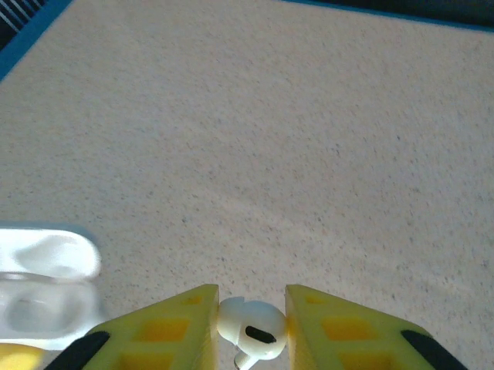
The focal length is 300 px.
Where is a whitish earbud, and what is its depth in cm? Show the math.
Location: (252, 324)
Opposite edges: (226, 339), (282, 314)
Apparent span = √((282 - 226)² + (339 - 314)²) = 61 px
True span ≈ 1.8 cm
Depth = focal length × true span / apparent span = 300 × 1.8 / 61 = 8.9 cm
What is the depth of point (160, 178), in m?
0.41
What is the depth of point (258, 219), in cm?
37.2
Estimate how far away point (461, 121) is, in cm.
38.7
